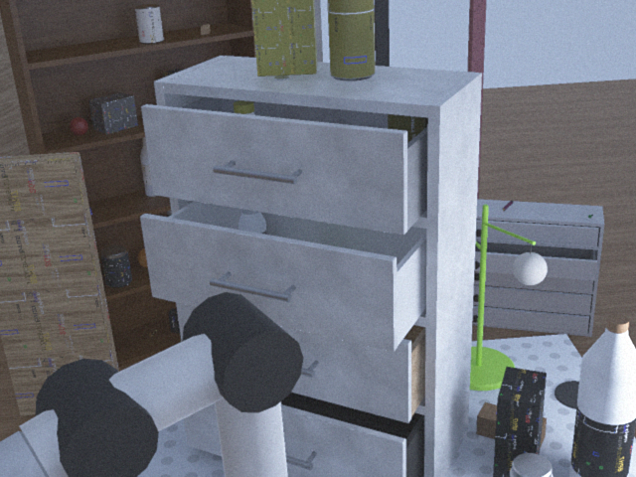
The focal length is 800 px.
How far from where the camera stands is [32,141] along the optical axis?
2.481 metres

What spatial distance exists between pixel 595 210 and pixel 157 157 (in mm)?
1969

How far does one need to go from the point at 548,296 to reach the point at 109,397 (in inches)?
86.25

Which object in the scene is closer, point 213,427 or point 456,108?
point 456,108

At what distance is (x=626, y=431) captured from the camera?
120.5 centimetres

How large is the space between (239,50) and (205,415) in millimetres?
1675

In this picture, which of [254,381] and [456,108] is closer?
[254,381]

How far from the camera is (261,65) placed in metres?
1.206

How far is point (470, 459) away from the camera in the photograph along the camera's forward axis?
53.93 inches

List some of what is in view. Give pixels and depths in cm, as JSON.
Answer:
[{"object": "ball", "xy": [530, 268], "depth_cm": 134.9}, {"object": "bottle", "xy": [607, 404], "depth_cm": 118.4}, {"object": "box", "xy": [518, 416], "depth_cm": 125.0}]

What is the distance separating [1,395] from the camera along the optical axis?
268.2 centimetres

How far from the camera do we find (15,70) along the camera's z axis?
242.2 centimetres

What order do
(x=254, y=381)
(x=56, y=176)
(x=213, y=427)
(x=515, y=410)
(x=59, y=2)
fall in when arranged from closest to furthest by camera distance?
(x=254, y=381)
(x=515, y=410)
(x=213, y=427)
(x=56, y=176)
(x=59, y=2)

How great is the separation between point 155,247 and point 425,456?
53.2cm

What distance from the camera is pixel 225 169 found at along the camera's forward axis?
1092 mm

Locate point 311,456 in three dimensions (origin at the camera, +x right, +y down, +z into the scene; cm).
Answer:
(-1.0, 34.2, 126.1)

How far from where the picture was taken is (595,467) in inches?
48.68

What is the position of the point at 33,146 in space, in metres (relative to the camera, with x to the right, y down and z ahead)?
(-0.880, -0.284, 2.488)
